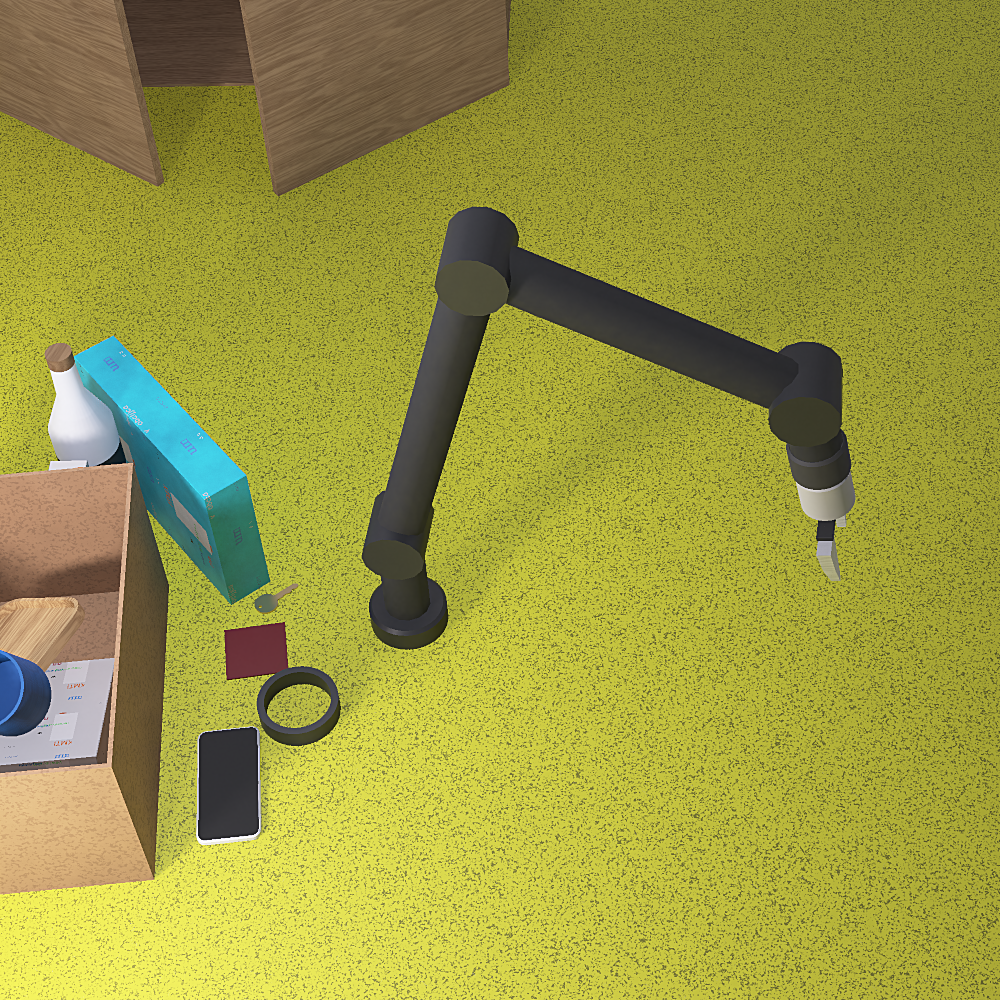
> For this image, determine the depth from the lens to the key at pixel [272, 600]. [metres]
About 2.15 meters
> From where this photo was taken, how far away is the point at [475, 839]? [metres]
About 1.93 meters
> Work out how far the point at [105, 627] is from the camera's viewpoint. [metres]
About 2.13 meters
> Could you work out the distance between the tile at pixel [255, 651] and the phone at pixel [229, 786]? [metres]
About 0.19 meters
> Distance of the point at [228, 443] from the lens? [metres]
About 2.32 meters
